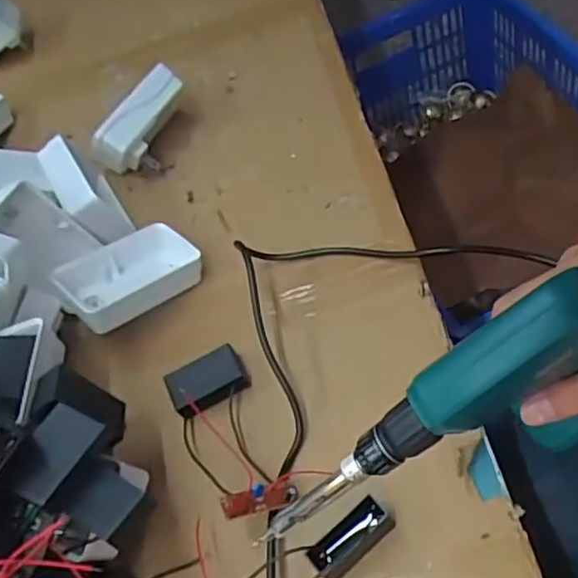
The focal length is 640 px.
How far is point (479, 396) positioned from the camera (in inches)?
9.24

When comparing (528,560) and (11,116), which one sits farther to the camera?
(11,116)

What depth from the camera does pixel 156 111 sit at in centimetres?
55.2

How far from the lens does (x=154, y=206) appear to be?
0.559 metres

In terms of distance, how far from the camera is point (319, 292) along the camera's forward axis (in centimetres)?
46.5

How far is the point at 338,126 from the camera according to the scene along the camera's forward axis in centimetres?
53.9

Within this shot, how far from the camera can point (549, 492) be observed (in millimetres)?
464

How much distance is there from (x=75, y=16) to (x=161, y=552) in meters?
0.741

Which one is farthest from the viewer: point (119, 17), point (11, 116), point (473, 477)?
point (119, 17)

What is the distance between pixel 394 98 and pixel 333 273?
89.8cm

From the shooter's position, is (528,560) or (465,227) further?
(465,227)

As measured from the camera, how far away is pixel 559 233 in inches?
41.41

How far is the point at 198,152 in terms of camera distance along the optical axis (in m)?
0.579

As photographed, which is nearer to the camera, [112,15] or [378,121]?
[112,15]

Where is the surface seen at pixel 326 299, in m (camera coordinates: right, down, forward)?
(0.029, 0.008, 0.461)

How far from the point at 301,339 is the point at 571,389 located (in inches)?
8.13

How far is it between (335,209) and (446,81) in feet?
3.133

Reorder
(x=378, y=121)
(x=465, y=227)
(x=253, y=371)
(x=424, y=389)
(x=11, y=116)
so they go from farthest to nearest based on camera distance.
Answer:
(x=378, y=121), (x=465, y=227), (x=11, y=116), (x=253, y=371), (x=424, y=389)

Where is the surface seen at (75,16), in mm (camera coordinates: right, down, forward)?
(-262, -348, 908)

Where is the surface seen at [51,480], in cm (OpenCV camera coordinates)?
(-11.4, 9.5, 34.1)

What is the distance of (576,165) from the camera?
40.80 inches

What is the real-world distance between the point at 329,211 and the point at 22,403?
24.4 cm

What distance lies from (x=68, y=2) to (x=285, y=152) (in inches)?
19.84
